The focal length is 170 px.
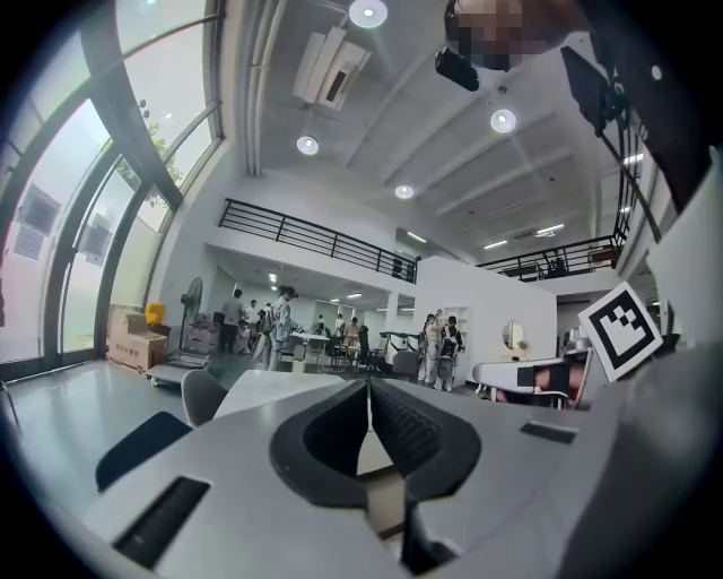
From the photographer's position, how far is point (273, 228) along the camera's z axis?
3.853m

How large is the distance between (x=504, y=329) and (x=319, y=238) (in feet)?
16.105

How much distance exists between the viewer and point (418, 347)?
4027 mm

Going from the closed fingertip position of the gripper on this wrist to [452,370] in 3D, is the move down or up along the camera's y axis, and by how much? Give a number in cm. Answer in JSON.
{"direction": "down", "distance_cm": 153.1}

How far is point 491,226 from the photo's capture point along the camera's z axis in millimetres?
5998

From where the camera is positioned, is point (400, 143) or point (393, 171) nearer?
point (400, 143)

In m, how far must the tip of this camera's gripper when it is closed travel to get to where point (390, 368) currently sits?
4.269

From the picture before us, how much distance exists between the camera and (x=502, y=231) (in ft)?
19.774

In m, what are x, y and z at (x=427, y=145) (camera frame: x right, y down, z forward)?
(1.731, -4.103, 3.746)

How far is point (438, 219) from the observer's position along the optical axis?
655.6cm

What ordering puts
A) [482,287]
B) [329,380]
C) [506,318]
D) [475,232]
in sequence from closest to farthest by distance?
1. [329,380]
2. [506,318]
3. [482,287]
4. [475,232]

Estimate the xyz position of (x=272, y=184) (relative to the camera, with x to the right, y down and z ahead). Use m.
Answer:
(-2.550, -2.952, 3.910)

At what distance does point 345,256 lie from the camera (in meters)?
4.703

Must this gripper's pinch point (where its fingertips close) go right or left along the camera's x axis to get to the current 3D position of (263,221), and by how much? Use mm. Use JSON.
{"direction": "left", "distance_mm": 2566}

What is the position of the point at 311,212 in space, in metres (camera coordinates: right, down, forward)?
(-1.494, -2.204, 4.331)

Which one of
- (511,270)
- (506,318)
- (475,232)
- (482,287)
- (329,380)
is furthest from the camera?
(475,232)

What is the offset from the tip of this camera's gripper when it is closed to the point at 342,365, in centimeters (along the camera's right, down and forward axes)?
(-59.6, 186.4, 409.4)

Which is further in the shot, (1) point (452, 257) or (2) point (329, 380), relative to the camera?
(1) point (452, 257)

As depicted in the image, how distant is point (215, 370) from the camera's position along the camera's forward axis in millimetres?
2146

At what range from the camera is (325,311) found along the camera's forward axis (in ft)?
22.864

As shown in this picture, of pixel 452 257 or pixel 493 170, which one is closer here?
pixel 493 170

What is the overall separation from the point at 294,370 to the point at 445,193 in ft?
22.044

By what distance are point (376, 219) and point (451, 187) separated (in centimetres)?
282.2

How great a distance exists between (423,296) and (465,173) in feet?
13.722

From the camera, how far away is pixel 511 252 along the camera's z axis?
6515mm

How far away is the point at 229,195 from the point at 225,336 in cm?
352.7

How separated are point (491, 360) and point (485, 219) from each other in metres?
5.638
